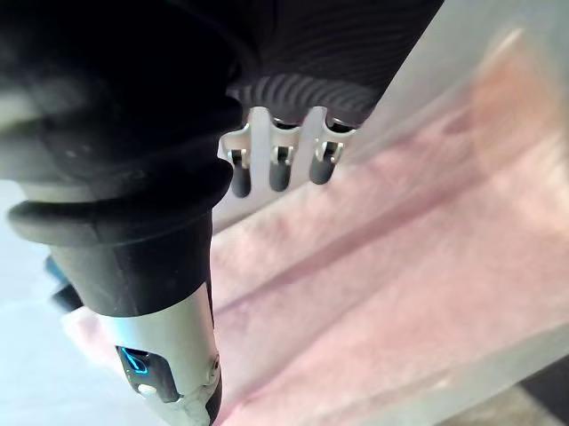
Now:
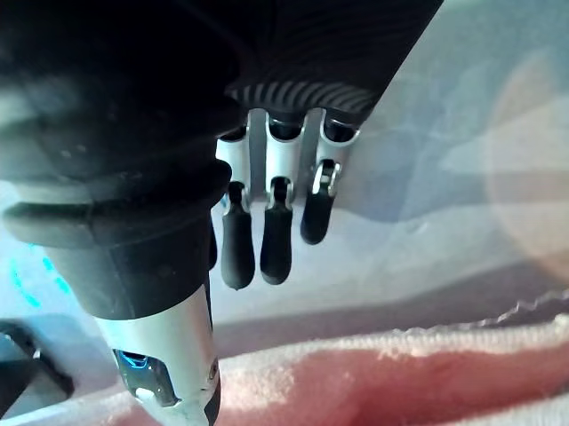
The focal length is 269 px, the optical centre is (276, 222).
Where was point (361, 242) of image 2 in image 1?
hidden
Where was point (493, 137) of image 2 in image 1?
hidden
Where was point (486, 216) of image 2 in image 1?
[356, 141]
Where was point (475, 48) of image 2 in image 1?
hidden
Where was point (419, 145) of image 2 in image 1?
hidden
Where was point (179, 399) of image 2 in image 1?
on the gripper
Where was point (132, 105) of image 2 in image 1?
on the gripper
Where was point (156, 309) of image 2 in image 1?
on the gripper
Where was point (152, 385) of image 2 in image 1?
on the gripper
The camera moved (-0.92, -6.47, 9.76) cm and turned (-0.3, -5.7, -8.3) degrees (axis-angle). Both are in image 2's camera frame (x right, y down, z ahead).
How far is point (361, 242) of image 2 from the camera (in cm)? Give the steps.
In image 1: hidden, so can't triangulate
Estimated depth ≈ 16.8 cm
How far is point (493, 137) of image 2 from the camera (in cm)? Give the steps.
In image 1: hidden, so can't triangulate
Estimated depth ≈ 14.4 cm
